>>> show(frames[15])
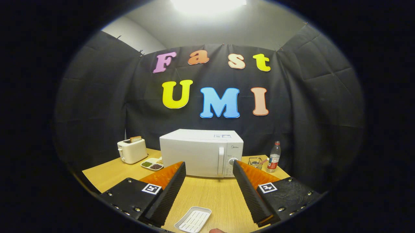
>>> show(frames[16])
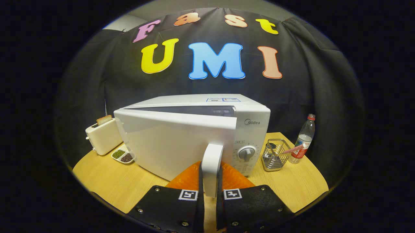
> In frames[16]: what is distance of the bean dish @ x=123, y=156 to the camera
0.328 m
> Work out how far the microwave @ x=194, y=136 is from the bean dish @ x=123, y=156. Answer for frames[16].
0.449 m
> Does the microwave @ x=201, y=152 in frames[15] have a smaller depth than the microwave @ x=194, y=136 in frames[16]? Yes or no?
No
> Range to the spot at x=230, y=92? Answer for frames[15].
0.886 m
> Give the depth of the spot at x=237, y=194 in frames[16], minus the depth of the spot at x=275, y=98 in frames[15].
-0.763 m
